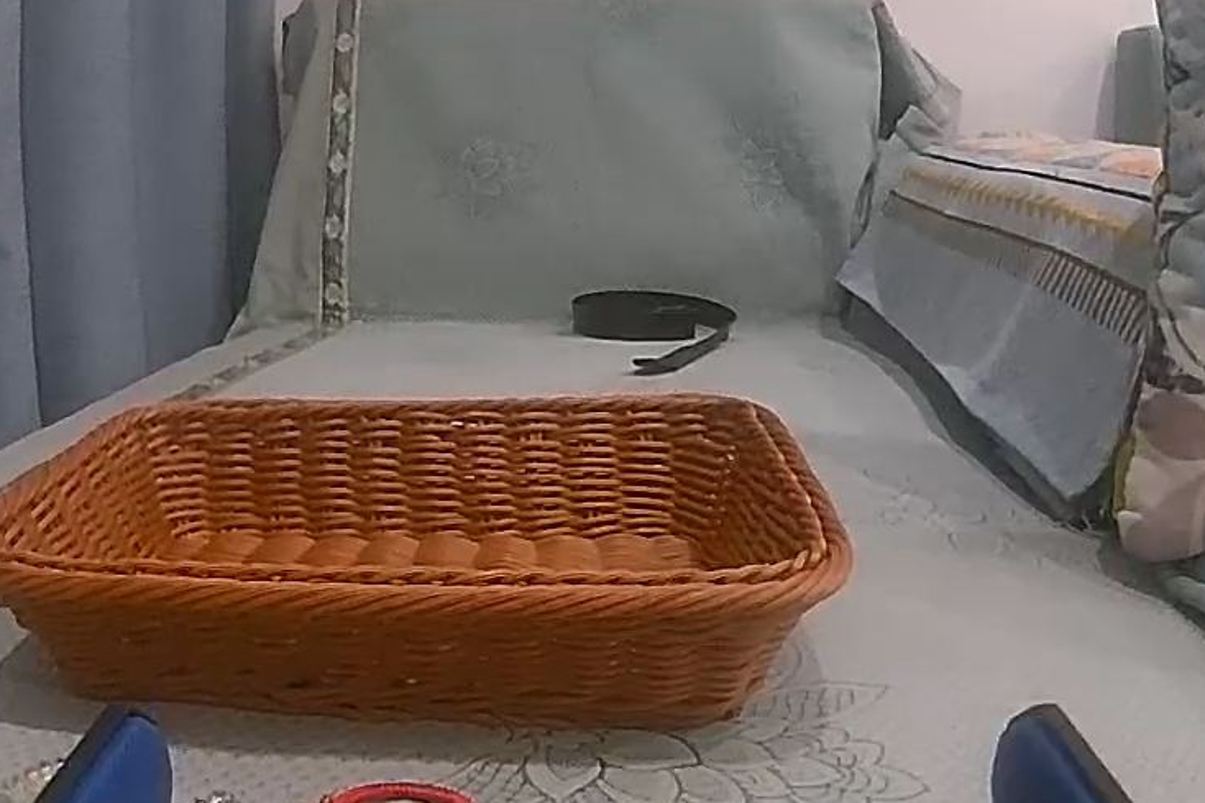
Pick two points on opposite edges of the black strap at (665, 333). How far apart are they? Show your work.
True span ≈ 16.8 cm
Endpoints: (578, 333), (729, 333)
Apparent span = 729 − 578 = 151 px
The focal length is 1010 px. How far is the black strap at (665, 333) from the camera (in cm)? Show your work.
Depth = focal length × true span / apparent span = 1010 × 16.8 / 151 = 112.4 cm
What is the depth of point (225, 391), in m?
0.81
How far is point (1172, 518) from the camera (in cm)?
41.0
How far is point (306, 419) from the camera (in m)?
0.44
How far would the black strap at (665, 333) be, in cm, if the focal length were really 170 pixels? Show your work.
Depth = focal length × true span / apparent span = 170 × 16.8 / 151 = 18.9 cm
